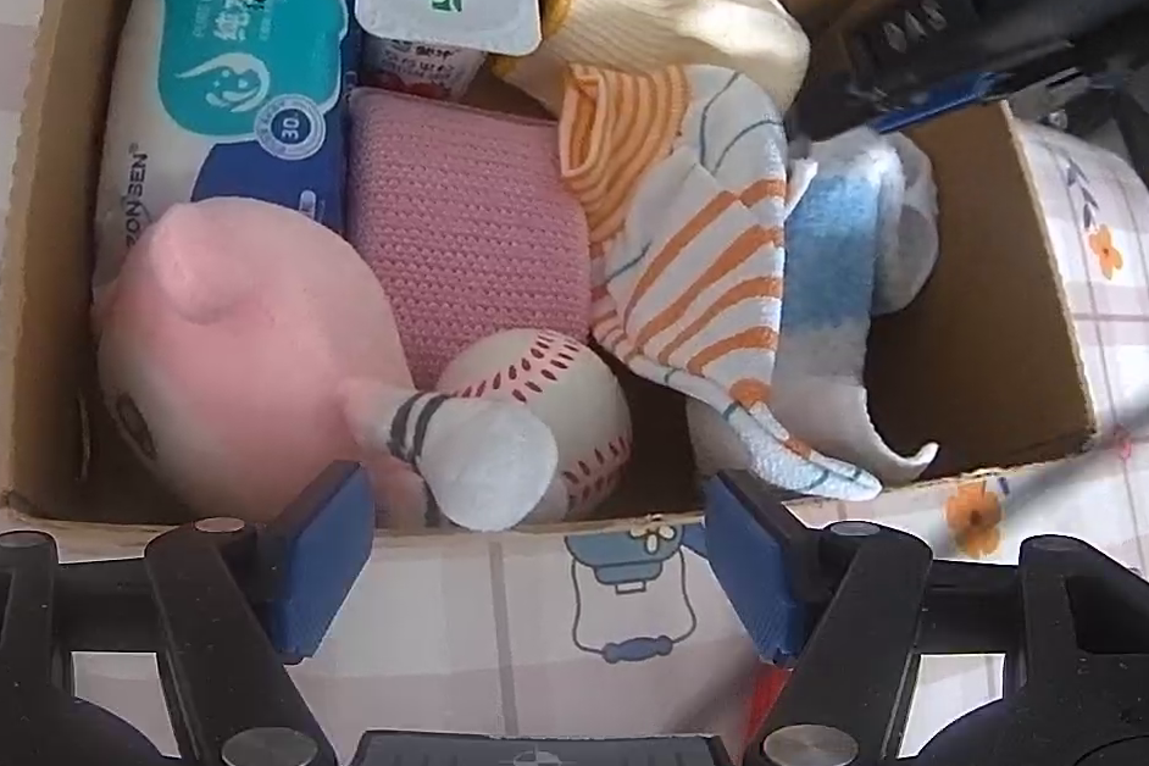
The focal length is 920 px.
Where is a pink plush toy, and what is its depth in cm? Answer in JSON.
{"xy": [249, 350], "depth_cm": 18.0}
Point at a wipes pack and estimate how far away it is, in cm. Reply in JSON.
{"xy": [236, 48], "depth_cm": 25.7}
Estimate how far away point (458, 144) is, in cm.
30.4
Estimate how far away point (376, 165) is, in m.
0.286
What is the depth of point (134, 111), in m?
0.242
